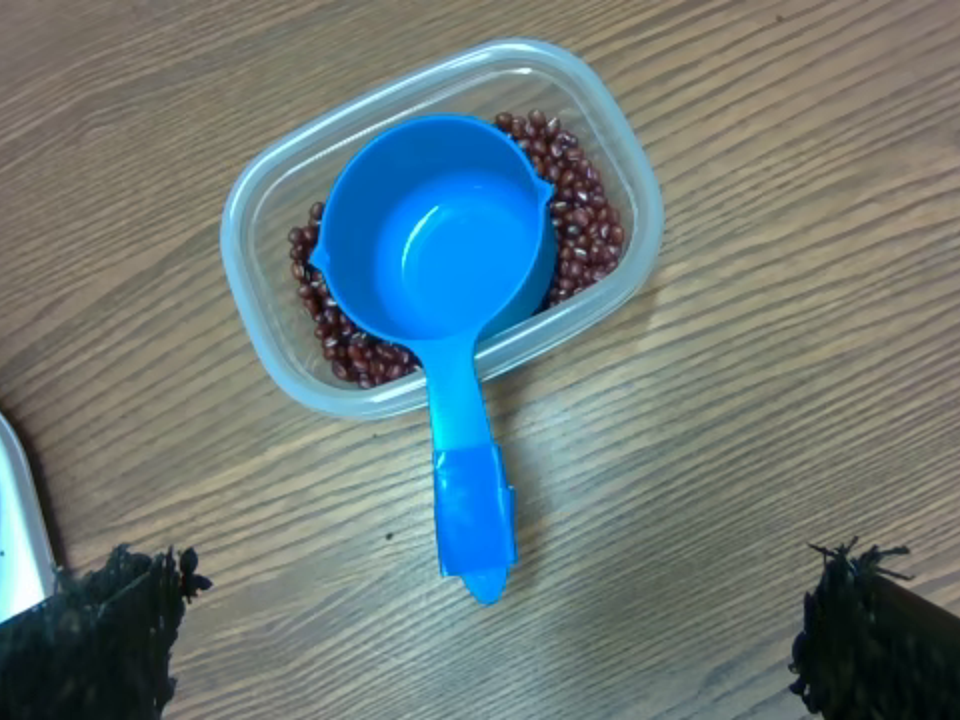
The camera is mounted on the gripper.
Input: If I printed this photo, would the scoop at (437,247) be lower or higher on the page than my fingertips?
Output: The scoop at (437,247) is higher in the photo.
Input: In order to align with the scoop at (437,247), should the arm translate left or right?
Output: The scoop at (437,247)? left.
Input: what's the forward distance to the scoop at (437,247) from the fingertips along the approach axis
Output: 0.202 m along the approach axis.
